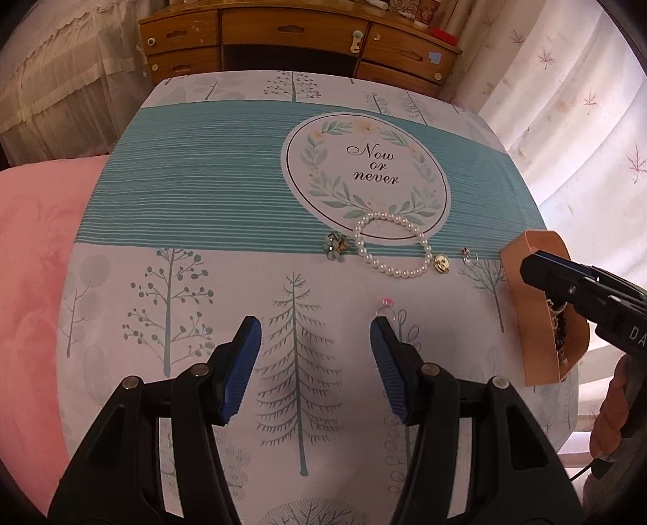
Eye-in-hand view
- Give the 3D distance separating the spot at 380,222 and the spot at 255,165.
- 0.139 m
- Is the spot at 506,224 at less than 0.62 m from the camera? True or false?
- true
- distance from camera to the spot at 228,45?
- 0.583 m
